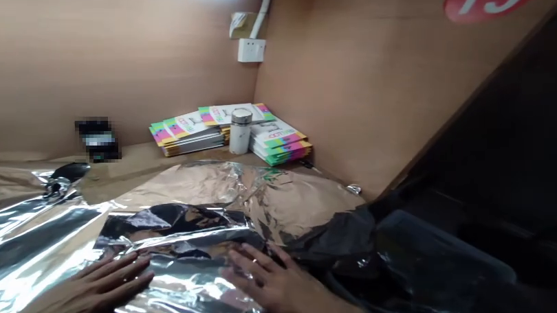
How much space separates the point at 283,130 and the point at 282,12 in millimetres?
441

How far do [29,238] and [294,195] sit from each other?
1.860 feet

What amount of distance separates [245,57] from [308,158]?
1.591 ft

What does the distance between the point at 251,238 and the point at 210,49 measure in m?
0.689

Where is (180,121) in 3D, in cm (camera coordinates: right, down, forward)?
(-32.7, -15.5, 66.5)

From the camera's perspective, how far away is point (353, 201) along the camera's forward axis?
621mm

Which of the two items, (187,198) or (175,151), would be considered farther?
(175,151)

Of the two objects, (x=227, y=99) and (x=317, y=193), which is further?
(x=227, y=99)

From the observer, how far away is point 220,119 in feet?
2.166

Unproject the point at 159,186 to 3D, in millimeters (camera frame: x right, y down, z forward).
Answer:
(-310, 107, 531)

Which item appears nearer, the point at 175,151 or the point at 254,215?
the point at 254,215

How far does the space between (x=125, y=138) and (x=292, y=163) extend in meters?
0.554

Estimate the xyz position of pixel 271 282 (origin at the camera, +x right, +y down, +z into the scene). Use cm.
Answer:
(-1.5, 25.4, 35.5)

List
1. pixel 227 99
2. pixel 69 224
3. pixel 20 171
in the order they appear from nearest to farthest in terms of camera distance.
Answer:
pixel 69 224, pixel 20 171, pixel 227 99

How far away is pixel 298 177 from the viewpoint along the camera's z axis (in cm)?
65.9

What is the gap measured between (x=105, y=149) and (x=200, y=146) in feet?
0.911

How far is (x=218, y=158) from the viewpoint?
68.3 cm

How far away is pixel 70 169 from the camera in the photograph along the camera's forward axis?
20.02 inches

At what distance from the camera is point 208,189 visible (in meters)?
0.554

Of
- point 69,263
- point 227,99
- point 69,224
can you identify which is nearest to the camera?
point 69,263

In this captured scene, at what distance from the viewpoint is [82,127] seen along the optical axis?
0.506 m

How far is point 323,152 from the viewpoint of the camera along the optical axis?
0.673 metres

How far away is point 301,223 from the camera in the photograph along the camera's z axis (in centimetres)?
52.2
